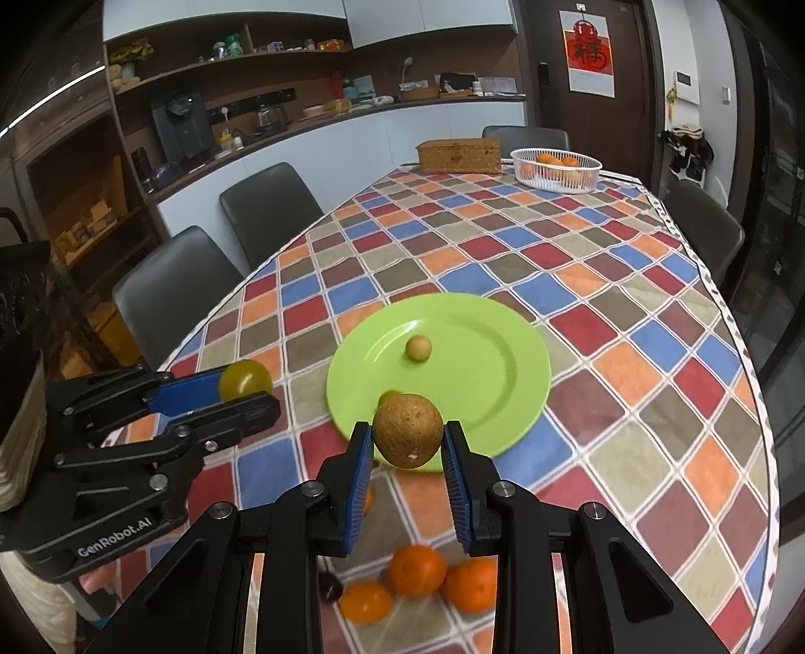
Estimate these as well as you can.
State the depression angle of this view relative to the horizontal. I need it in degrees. 41
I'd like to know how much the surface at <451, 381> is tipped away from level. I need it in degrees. 0
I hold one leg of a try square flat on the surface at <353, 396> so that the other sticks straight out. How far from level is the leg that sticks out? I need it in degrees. 69
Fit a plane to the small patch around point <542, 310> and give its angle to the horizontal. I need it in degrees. 0
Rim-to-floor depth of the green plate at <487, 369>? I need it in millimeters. 15
